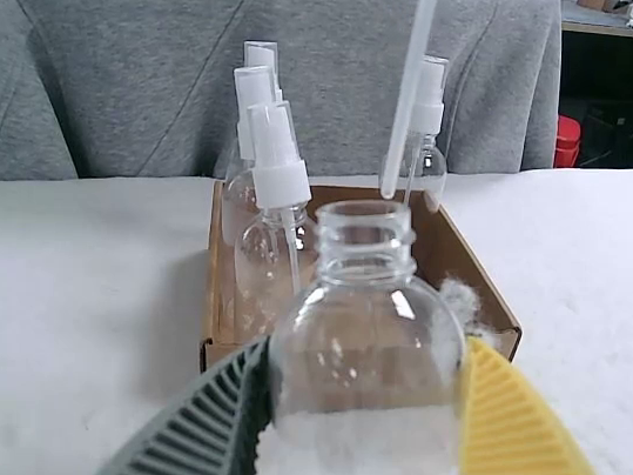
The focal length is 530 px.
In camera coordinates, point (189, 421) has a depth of 91 millimetres.
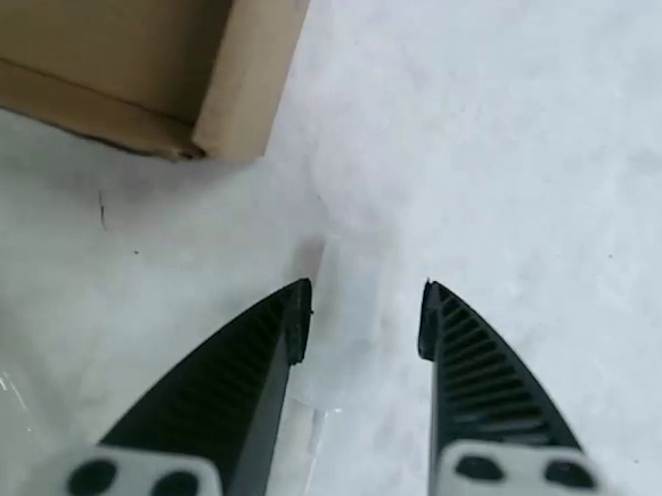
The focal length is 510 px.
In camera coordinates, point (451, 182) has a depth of 136 millimetres.
